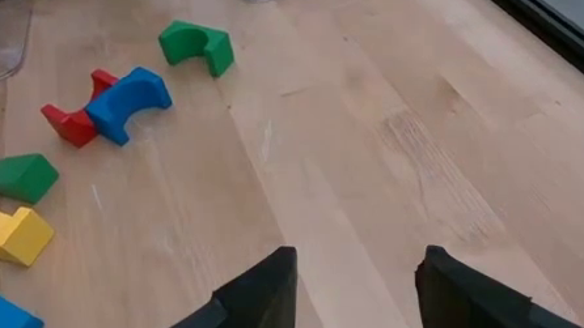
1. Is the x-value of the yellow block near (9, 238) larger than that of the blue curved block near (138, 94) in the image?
No.
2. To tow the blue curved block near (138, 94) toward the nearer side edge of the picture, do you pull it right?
No.
